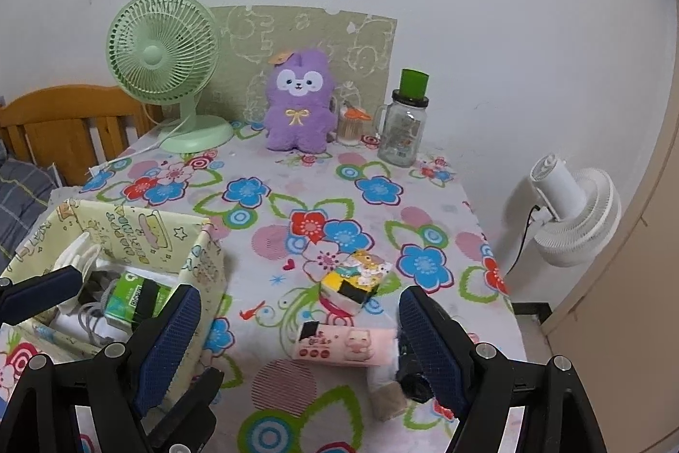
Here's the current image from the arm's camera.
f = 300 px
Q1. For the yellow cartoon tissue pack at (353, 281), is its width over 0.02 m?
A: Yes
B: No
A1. A: Yes

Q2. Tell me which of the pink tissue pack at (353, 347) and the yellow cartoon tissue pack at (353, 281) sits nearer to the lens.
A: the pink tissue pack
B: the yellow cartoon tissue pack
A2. A: the pink tissue pack

